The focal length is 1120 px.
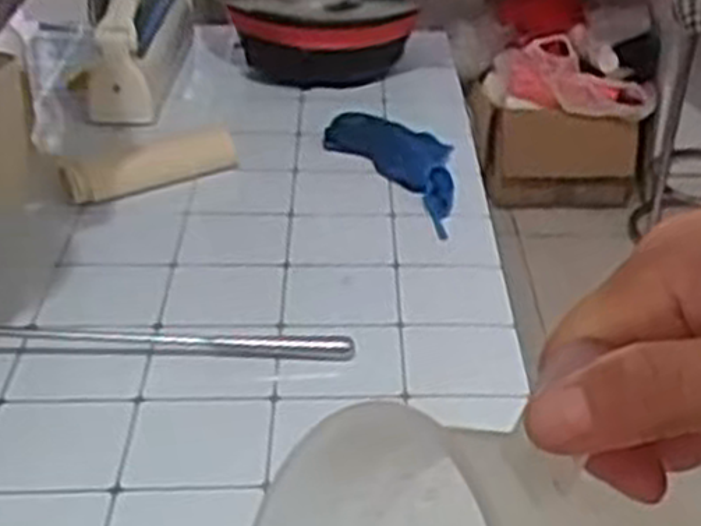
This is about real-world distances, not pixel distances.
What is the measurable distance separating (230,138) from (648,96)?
1.664 meters

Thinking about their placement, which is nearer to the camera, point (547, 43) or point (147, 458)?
point (147, 458)

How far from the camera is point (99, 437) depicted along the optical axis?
84.4 cm

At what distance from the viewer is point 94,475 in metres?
0.799

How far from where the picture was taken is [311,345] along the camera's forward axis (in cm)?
91.0

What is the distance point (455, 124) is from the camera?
4.382 feet

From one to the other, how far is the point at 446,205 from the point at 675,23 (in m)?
1.549

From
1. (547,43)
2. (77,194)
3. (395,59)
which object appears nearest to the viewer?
(77,194)

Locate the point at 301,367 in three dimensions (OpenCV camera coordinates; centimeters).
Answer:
(-3.7, 8.2, 89.0)

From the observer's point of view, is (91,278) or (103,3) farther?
(103,3)

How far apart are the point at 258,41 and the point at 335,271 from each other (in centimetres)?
49.9

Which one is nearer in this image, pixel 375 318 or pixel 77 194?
pixel 375 318

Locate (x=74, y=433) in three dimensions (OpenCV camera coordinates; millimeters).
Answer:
(-199, 124, 846)

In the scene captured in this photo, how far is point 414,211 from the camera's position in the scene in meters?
1.118

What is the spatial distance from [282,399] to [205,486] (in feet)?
0.354

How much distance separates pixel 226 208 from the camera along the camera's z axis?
1.140 metres

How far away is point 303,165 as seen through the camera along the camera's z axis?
1.227 metres

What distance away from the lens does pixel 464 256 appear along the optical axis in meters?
1.056

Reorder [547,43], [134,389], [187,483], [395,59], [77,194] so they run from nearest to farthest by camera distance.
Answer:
[187,483] → [134,389] → [77,194] → [395,59] → [547,43]

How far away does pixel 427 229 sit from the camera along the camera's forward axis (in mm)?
1094

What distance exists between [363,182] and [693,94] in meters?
1.569

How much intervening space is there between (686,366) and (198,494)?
22.81 inches

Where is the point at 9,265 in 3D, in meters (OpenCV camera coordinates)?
(-0.320, 0.003, 1.108)
